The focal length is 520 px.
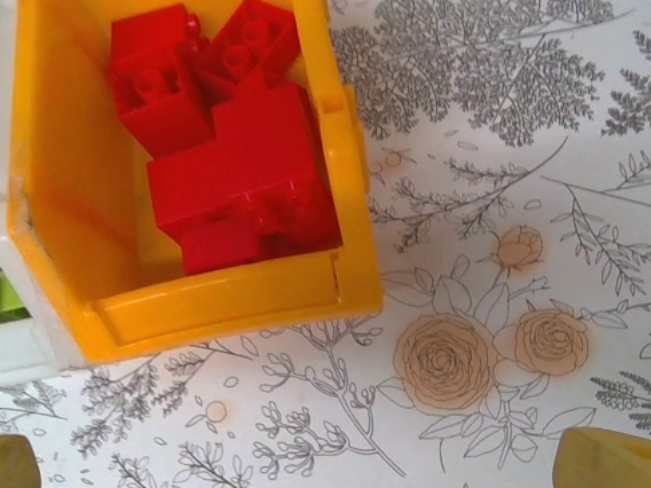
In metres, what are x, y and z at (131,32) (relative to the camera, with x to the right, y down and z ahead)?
(-0.094, -0.102, 0.247)

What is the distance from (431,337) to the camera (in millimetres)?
215

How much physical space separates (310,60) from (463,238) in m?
0.100

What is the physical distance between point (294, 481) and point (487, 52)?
0.212m

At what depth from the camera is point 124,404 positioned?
0.742 feet

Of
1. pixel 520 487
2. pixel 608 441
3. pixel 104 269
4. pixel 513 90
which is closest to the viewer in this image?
pixel 608 441

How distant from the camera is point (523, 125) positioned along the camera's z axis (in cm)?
23.9

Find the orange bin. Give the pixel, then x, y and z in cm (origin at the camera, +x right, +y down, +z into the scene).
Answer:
(59, 138), at (-10.6, -4.2, 20.2)

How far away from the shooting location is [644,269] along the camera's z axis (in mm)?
210

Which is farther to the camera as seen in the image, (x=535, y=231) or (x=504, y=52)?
(x=504, y=52)

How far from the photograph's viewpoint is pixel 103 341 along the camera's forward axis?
19.4 centimetres

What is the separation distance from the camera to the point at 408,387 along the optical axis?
0.210 metres

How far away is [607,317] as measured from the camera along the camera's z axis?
207 mm

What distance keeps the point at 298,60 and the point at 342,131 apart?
0.116m

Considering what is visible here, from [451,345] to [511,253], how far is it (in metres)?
0.046

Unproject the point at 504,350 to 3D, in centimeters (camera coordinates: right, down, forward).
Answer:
(7.0, 4.2, 20.8)

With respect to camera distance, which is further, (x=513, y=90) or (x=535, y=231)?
(x=513, y=90)

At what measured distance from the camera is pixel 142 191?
257 millimetres
